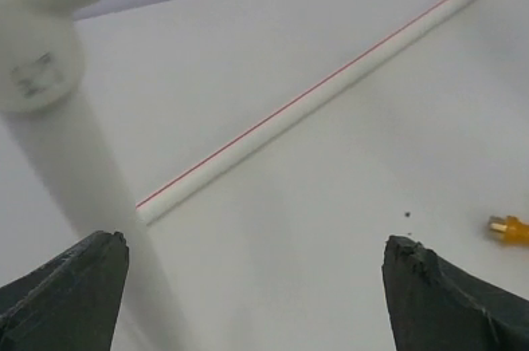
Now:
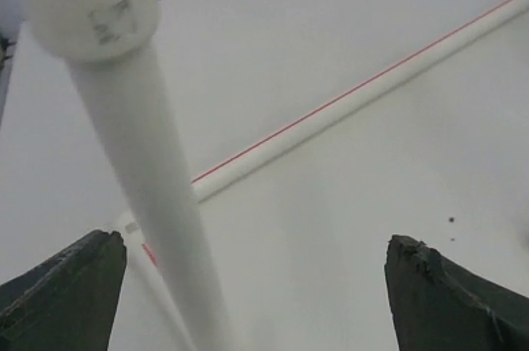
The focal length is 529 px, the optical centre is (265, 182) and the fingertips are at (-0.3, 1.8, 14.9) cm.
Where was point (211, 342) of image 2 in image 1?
out of view
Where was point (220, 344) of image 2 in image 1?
out of view
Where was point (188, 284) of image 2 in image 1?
[146, 305]
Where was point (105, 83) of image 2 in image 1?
[38, 132]
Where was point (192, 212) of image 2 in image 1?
[141, 236]
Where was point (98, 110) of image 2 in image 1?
[35, 155]
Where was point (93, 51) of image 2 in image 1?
[20, 104]
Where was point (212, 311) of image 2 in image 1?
[173, 328]
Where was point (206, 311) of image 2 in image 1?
[166, 329]
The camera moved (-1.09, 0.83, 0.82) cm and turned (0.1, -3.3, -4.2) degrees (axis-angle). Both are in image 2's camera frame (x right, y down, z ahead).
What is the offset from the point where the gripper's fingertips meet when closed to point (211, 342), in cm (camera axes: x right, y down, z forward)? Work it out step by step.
Match in image 1: out of view, so can't triangulate
Depth by eye ≈ 29.5 cm
Right of the camera = (x − centre x) × depth / focal length = (211 − 265) × 29.5 / 529 = -3.0 cm
Down from the camera = (y − centre y) × depth / focal length = (342 − 182) × 29.5 / 529 = 8.9 cm
Offset = (right, down, depth) − fingertips = (-3.0, 8.9, 29.5) − (-0.3, 1.8, 14.9) = (-2.7, 7.1, 14.6) cm
Would closing now pinch that exact spot? no
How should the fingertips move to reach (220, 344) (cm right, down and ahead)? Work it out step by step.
Match in image 1: out of view, so can't triangulate
Depth by eye ≈ 30.1 cm
Right of the camera = (x − centre x) × depth / focal length = (220 − 265) × 30.1 / 529 = -2.6 cm
Down from the camera = (y − centre y) × depth / focal length = (344 − 182) × 30.1 / 529 = 9.2 cm
Offset = (right, down, depth) − fingertips = (-2.6, 9.2, 30.1) − (-0.3, 1.8, 14.9) = (-2.3, 7.4, 15.2) cm
Would closing now pinch that exact spot? no
